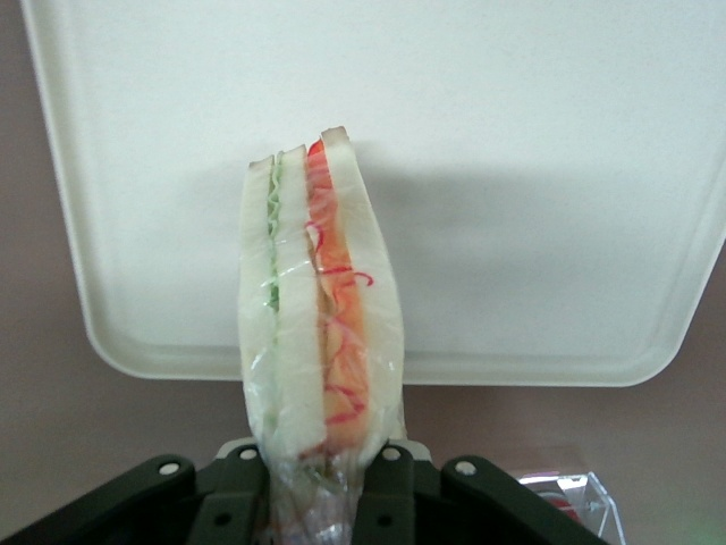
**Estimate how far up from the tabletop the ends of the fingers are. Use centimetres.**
11.7 cm

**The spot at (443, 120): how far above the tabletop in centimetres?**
0.0 cm

